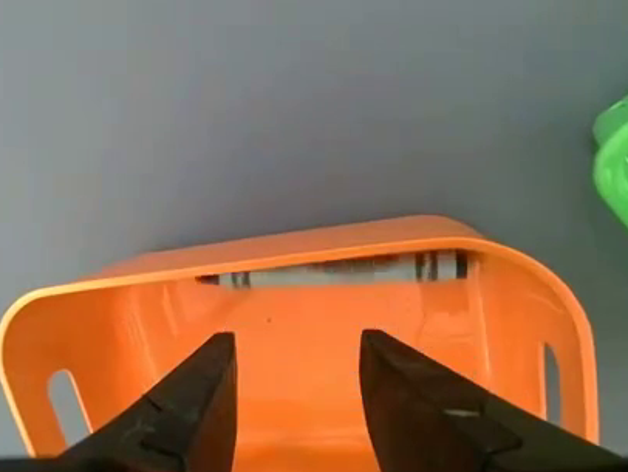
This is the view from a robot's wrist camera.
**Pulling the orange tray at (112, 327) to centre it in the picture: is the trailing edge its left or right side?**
left

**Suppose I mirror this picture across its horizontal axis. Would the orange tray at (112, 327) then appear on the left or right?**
left

